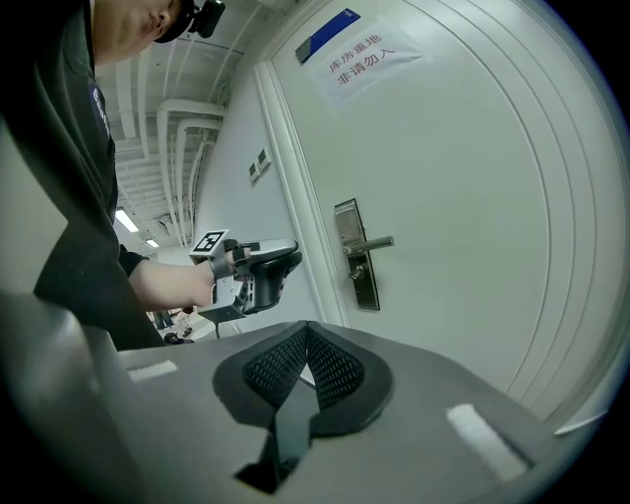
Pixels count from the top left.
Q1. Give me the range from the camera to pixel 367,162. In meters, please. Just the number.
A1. 0.341

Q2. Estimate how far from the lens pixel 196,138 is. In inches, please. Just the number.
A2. 42.6

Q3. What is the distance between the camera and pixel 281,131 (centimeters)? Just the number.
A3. 48.8

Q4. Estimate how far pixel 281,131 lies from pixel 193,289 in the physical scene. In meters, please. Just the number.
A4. 0.606

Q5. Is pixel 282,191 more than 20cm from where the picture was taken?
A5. yes

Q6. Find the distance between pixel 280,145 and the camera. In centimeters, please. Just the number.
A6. 50.3

